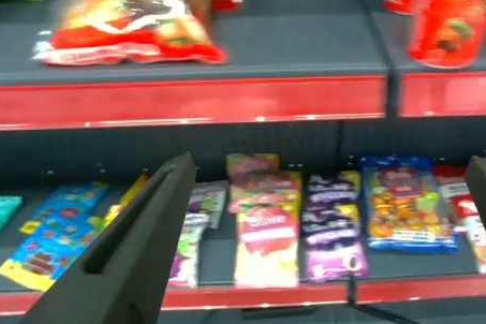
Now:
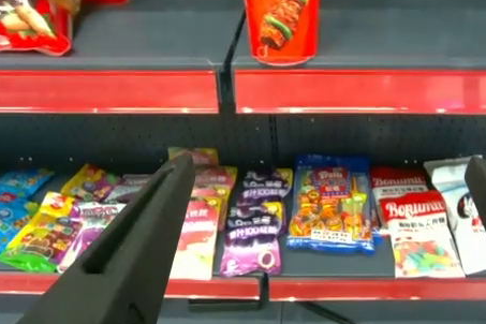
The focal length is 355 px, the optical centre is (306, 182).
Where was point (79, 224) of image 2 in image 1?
hidden
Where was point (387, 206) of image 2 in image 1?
[461, 203]
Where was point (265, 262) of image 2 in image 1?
[352, 265]
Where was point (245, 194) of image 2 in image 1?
[314, 198]
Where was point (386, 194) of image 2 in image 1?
[455, 192]
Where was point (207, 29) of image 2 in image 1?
[345, 33]
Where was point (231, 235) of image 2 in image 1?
[310, 240]
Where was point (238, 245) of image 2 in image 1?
[321, 249]
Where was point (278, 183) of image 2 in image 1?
[345, 186]
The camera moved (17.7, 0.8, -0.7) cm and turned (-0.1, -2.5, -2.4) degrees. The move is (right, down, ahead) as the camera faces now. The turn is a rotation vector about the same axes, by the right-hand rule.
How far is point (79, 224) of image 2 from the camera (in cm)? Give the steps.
In image 1: hidden, so can't triangulate
Depth by eye ≈ 71.4 cm
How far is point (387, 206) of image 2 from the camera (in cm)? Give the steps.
In image 1: (461, 203)
Lens distortion: small
Corrected for the turn = (461, 203) rotated by (0.1, 2.5, 2.4) degrees = (479, 210)
Shift in x = 479 - 387 = 92 px
Pixels from centre = 479 - 306 = 173 px
Depth = (focal length · move right - pixels from centre · move ahead) / shift = (355 · 17.7 - 173 · (-0.7)) / 92 = (6283.5 - (-121.1)) / 92 = 6404.6 / 92 = 69.6 cm
